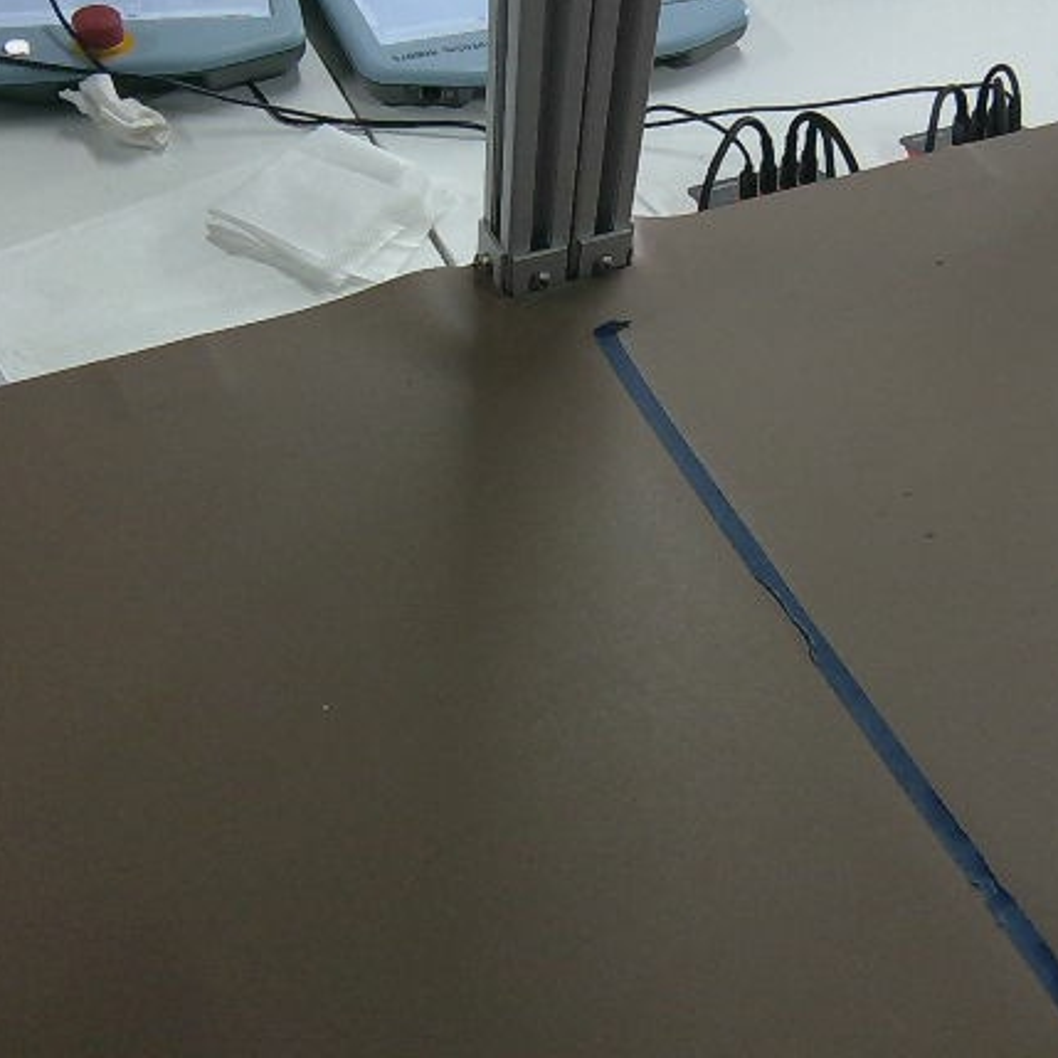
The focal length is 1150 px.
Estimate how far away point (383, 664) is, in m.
0.404
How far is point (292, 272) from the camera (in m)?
0.658
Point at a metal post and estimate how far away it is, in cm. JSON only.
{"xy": [580, 70], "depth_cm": 44.6}
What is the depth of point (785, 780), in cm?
39.6
